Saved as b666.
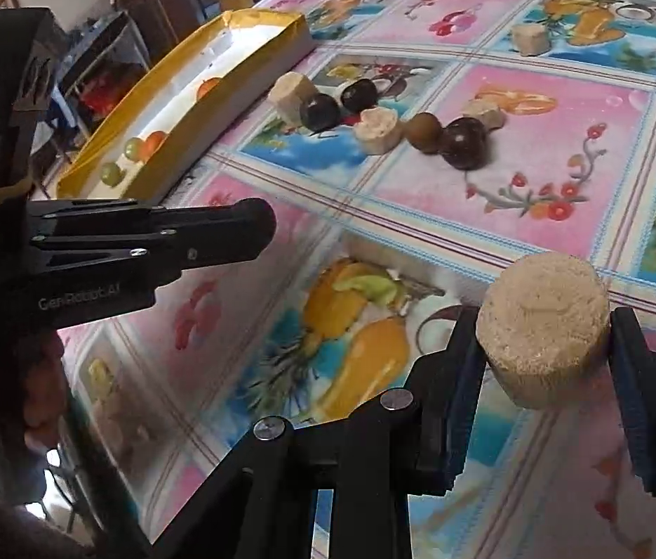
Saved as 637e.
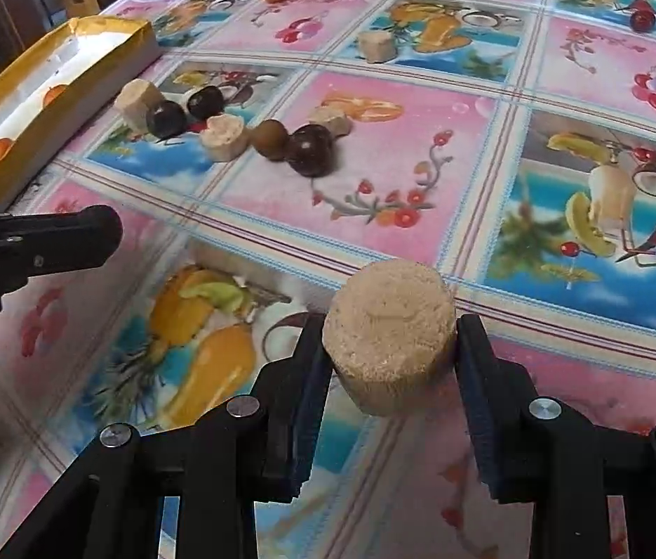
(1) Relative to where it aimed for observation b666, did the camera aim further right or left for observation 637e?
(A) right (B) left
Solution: A
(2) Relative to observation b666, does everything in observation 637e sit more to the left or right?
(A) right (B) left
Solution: B
